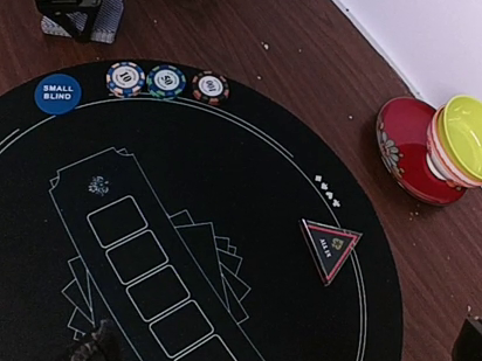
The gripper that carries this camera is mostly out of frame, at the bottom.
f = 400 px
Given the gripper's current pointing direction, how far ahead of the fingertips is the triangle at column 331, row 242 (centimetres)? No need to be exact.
Roughly 25 cm.

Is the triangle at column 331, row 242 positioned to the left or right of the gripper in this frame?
Going by the photo, right.

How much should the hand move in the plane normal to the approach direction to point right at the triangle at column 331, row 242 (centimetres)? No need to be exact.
The gripper should go 4 cm right and 16 cm down.

